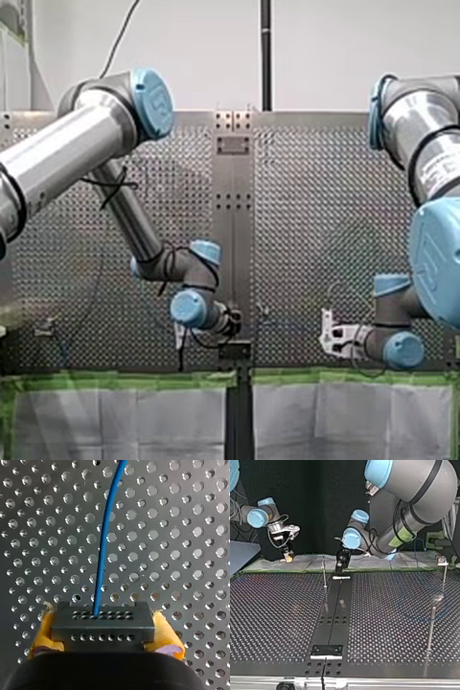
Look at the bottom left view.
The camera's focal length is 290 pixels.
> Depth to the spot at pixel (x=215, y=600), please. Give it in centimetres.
That's 28.0 cm.
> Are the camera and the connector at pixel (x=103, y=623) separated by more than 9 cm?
Yes
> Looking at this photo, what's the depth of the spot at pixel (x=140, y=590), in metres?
Close to 0.287 m.
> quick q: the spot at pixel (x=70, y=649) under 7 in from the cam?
Yes
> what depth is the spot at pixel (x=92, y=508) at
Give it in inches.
11.0 in, roughly.
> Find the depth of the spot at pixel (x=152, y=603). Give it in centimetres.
About 28.8 cm from the camera.
